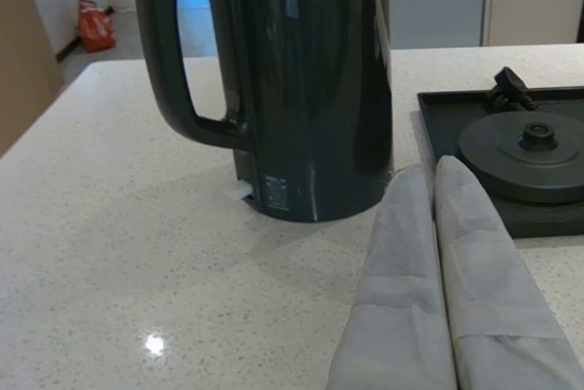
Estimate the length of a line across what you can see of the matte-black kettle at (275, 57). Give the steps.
Physical size ≈ 17.2 cm
Edges: (146, 61), (389, 54)
Apparent size = √((389 − 146)² + (61 − 54)²) = 243 px
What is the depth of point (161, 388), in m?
0.35
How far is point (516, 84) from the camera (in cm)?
61.3
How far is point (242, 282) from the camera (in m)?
0.42
